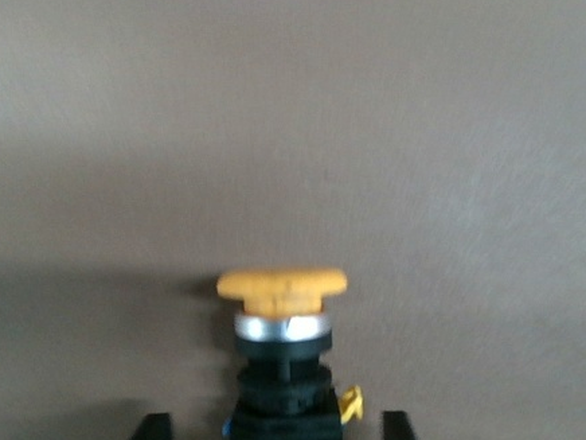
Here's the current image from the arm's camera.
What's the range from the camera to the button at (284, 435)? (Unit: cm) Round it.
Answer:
15 cm
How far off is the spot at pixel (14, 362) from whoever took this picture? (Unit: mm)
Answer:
171 mm
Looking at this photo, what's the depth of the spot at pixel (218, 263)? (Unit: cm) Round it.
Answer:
17 cm
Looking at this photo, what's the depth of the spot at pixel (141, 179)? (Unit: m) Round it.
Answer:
0.18 m
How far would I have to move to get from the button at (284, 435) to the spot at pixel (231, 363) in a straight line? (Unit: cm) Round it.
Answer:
3 cm
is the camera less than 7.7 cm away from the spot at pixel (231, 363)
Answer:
no
